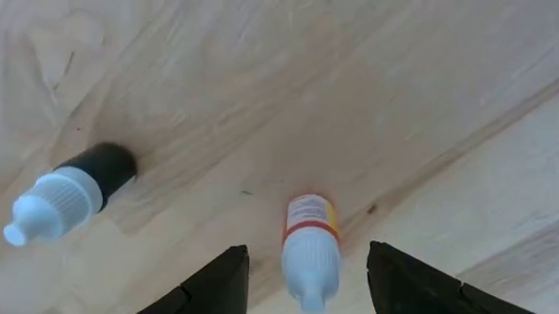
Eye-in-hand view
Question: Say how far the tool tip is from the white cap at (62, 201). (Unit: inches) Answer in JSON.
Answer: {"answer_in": 2.9}

